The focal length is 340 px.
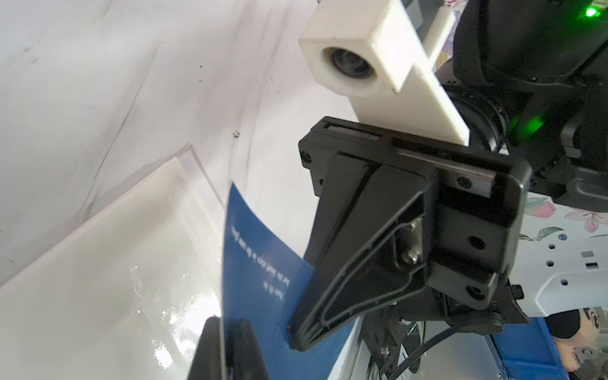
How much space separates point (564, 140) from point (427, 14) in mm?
131

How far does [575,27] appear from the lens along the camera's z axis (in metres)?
0.159

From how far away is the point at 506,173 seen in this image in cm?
16.0

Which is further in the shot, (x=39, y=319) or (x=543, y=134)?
(x=543, y=134)

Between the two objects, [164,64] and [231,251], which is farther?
[164,64]

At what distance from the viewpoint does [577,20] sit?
0.157 metres

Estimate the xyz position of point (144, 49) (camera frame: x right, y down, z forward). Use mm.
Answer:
(-132, -109, 255)

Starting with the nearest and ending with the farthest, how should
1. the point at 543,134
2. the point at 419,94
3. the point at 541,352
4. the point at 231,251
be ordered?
the point at 231,251, the point at 419,94, the point at 543,134, the point at 541,352

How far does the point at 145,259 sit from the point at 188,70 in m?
0.164

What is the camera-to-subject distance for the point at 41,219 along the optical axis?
171 millimetres

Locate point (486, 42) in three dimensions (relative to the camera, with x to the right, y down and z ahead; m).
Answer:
(0.088, -0.069, 0.182)

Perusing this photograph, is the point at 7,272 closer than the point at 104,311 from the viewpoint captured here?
Yes

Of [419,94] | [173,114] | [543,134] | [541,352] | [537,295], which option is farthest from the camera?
[541,352]

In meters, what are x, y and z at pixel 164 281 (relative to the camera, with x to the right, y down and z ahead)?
(-0.095, 0.058, 0.226)

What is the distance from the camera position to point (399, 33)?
0.116 m

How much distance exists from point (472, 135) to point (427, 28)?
79 millimetres

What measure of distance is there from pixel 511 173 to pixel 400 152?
4.3 cm

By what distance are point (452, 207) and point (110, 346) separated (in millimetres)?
191

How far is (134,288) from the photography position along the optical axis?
0.678 feet

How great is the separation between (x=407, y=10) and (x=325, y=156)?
0.084 metres

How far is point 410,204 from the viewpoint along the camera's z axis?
16.1 cm

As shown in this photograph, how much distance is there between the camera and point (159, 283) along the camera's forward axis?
0.729 ft

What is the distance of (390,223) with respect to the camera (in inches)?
6.00
